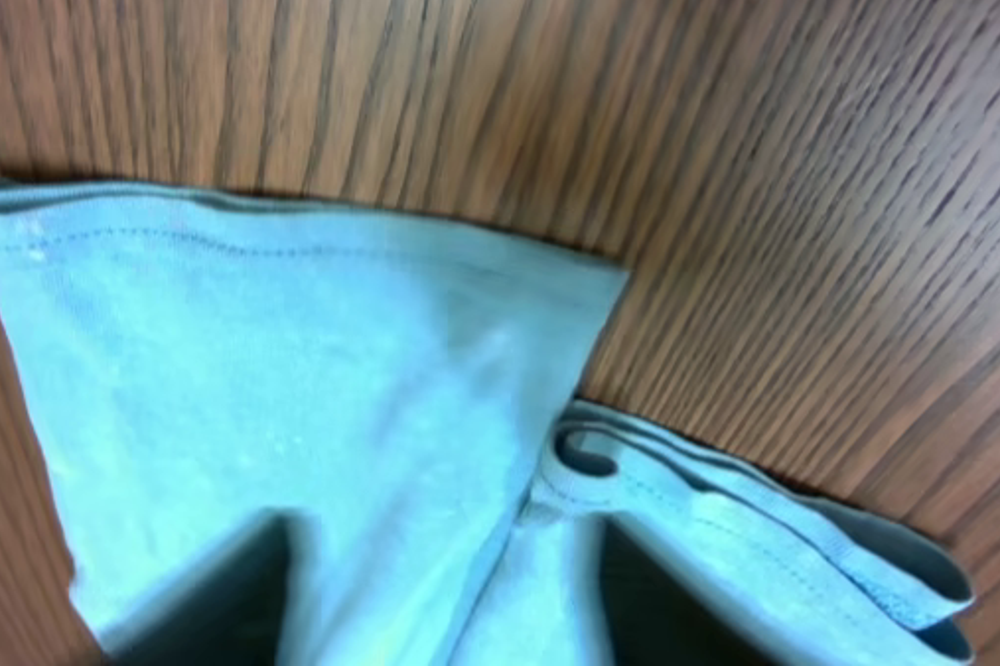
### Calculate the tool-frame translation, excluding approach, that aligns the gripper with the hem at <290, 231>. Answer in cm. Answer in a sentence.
The in-plane displacement from the gripper axis to the hem at <290, 231> amounts to 3.3 cm to the left and 2.8 cm up.

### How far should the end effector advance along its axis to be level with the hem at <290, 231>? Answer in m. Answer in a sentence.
The along-axis distance from the fingertips to the hem at <290, 231> works out to 0.062 m.

